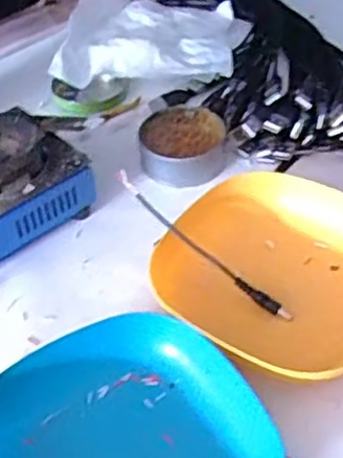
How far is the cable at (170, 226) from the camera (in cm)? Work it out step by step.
Opposite edges: (118, 176), (287, 319)
Real size: about 13.8 cm
Size in pixels = sqrt((287 - 118)^2 + (319 - 176)^2) = 221 px
Focal length: about 680 px
Depth = focal length * real size / size in pixels = 680 * 13.8 / 221 = 42.5 cm
